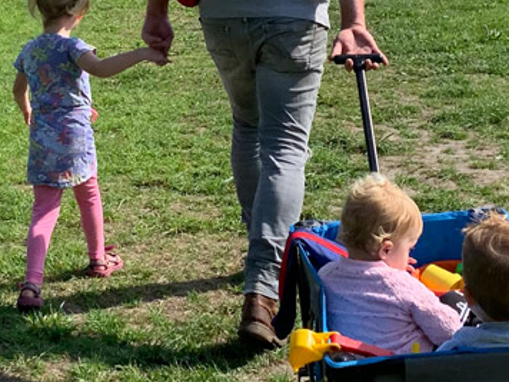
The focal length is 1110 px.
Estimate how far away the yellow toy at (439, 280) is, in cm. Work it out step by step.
Edges: (417, 269), (461, 290)
True size ≈ 15.3 cm
Apparent size = √((461 − 417)² + (290 − 269)²) = 49 px
Depth = focal length × true size ÷ apparent size = 1110 × 15.3 ÷ 49 = 346.6 cm
